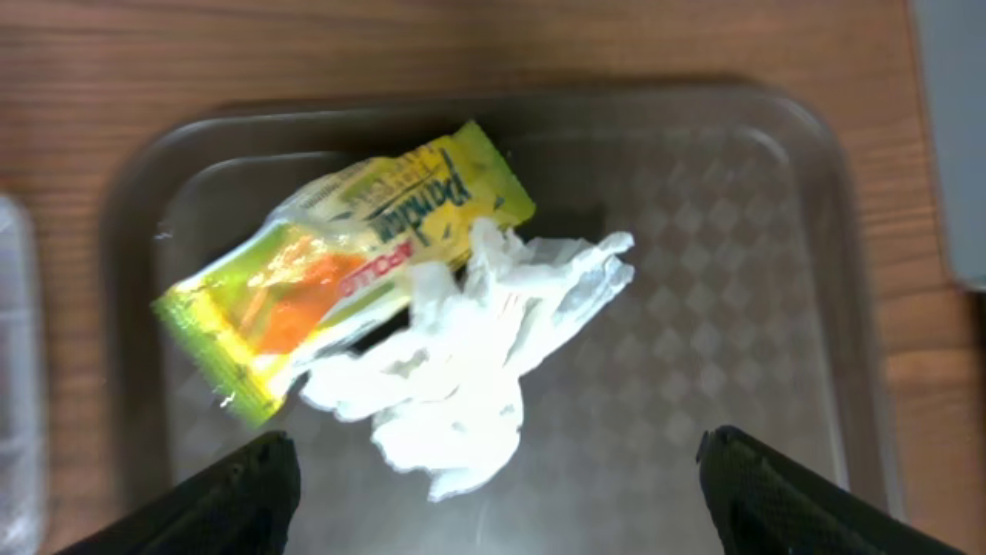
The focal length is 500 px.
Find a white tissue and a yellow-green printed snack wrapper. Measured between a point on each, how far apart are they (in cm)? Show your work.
White tissue: pixel (433, 383), depth ≈ 18.4 cm
Yellow-green printed snack wrapper: pixel (310, 285), depth ≈ 18.2 cm
Offset across the image ≈ 5.7 cm
Depth offset = 18.4 - 18.2 = 0.2 cm
Straight-line distance = √(offset across the image² + depth offset²) = √(5.7² + 0.2²) = 5.7 cm
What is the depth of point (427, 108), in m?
0.21
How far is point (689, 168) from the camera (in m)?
0.23
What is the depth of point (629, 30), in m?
0.23
